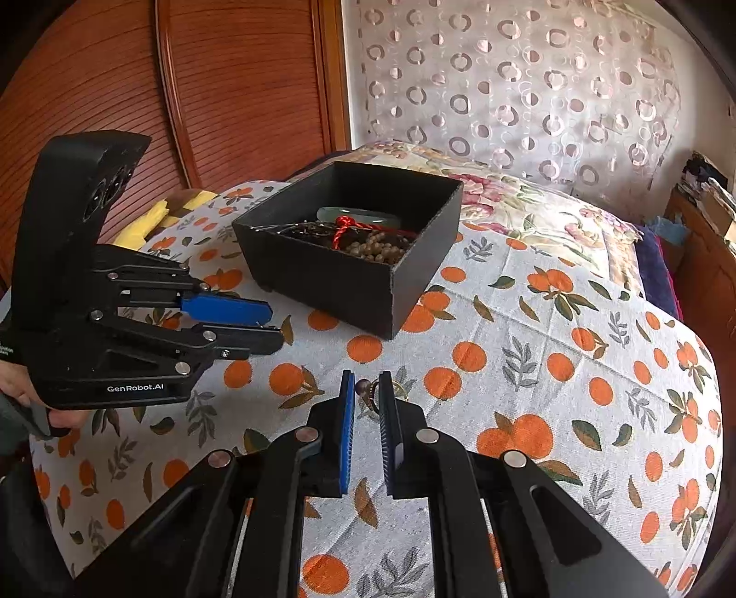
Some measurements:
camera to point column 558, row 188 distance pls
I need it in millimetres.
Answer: 1475 millimetres or so.
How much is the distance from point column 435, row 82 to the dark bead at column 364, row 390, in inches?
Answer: ~82 inches
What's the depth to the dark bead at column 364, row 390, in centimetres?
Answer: About 15 centimetres.
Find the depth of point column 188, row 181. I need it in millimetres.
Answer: Close to 705 millimetres.
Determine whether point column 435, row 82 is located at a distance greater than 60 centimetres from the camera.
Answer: Yes
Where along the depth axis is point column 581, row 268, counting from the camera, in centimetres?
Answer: About 20 centimetres.
